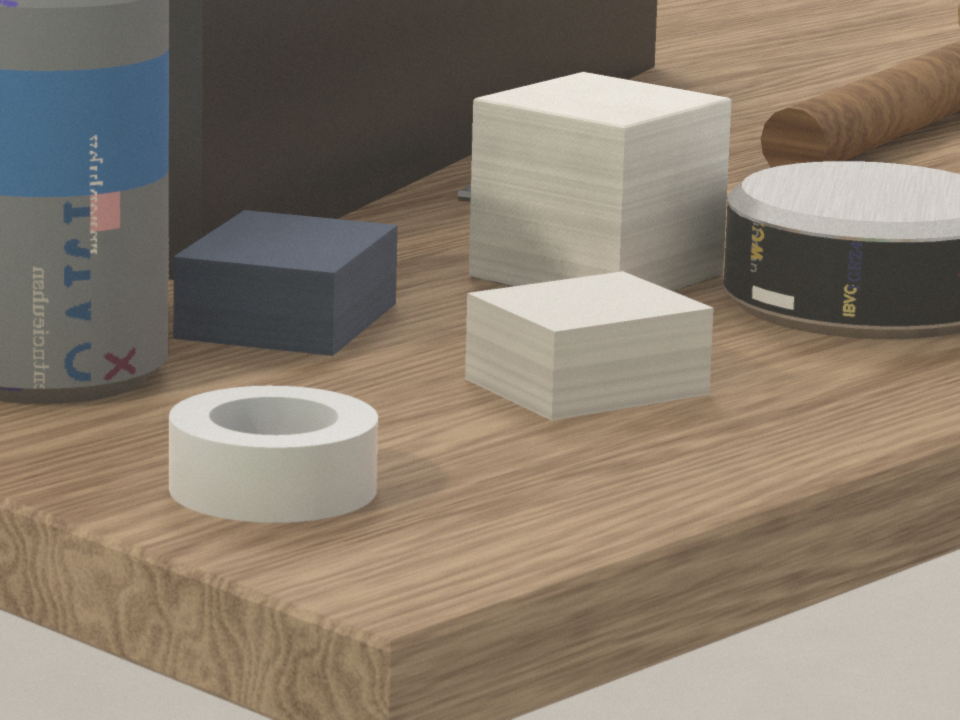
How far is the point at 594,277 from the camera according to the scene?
0.977 metres

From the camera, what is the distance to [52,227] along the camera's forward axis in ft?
2.993

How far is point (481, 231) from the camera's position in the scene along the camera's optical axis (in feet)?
3.483

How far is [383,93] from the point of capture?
1.155 m

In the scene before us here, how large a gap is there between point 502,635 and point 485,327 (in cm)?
17.3

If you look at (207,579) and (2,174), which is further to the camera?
(2,174)

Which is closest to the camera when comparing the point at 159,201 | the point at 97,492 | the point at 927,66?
the point at 97,492

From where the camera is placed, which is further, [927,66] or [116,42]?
[927,66]

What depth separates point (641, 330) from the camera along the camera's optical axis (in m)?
0.938

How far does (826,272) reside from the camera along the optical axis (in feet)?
3.307

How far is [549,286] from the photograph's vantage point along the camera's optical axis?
0.966 metres

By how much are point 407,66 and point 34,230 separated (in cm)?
28.1

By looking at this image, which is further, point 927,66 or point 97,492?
point 927,66

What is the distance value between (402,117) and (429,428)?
0.888 ft

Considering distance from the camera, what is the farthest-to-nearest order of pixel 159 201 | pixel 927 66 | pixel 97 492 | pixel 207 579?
1. pixel 927 66
2. pixel 159 201
3. pixel 97 492
4. pixel 207 579

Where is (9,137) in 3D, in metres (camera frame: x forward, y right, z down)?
(0.906, -0.122, -0.058)

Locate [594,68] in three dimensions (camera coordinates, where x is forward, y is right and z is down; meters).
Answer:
(1.328, 0.043, -0.111)

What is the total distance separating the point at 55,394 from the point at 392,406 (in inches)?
3.53

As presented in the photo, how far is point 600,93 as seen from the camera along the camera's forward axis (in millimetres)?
1064

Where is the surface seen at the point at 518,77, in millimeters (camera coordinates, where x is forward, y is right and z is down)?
(1260, 14, -102)

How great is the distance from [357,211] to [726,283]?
15.5cm

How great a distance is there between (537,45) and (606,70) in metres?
0.073

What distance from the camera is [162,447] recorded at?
0.898m
